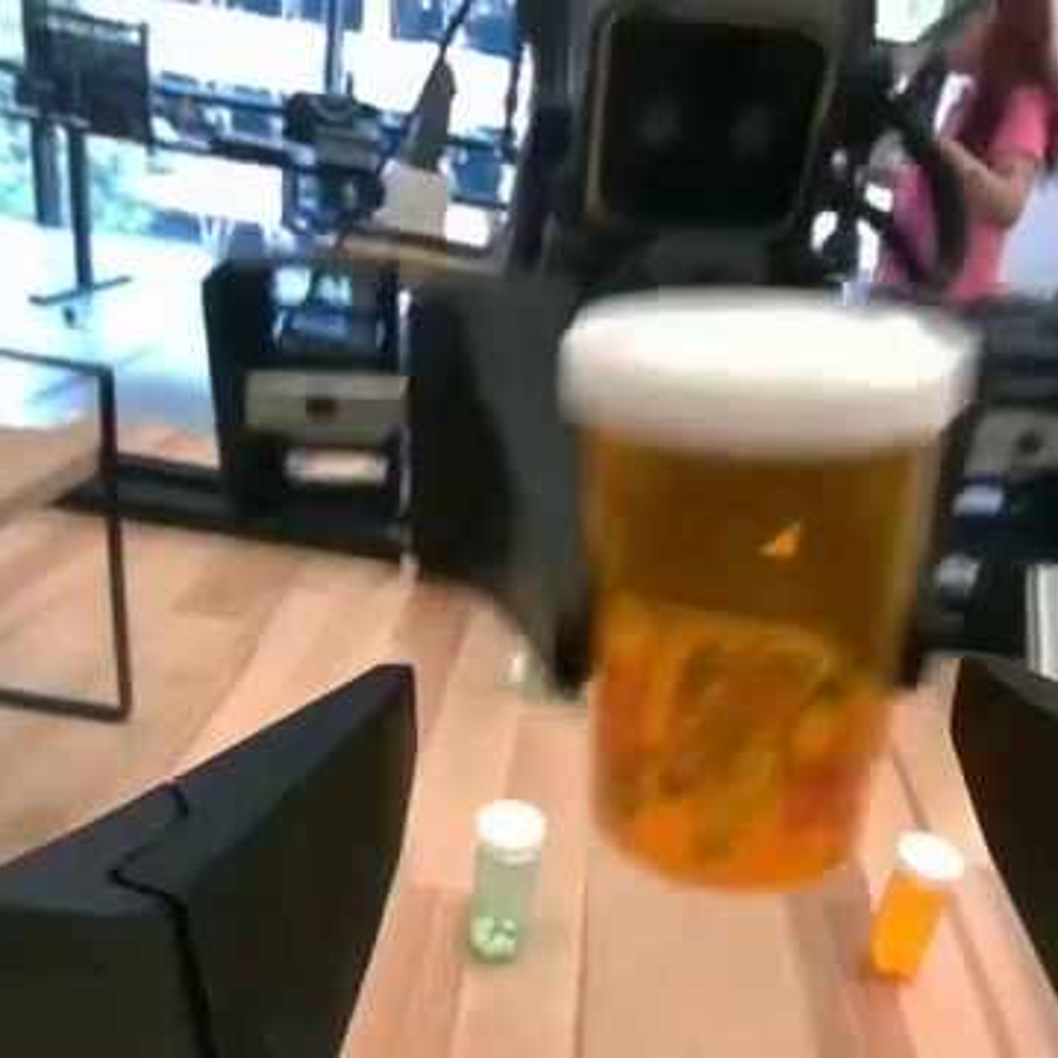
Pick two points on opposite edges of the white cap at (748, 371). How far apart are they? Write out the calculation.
Actual size ≈ 4.5 cm
Endpoints: (561, 361), (969, 384)
Apparent size = sqrt((969 - 561)^2 + (384 - 361)^2) = 409 px
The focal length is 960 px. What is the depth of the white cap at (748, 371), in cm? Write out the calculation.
Depth = focal length * actual size / apparent size = 960 * 4.5 / 409 = 10.6 cm
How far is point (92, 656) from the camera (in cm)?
52.1
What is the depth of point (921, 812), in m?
0.515
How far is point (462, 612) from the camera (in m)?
0.632
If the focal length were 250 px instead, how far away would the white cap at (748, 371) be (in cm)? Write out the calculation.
Depth = focal length * actual size / apparent size = 250 * 4.5 / 409 = 2.8 cm
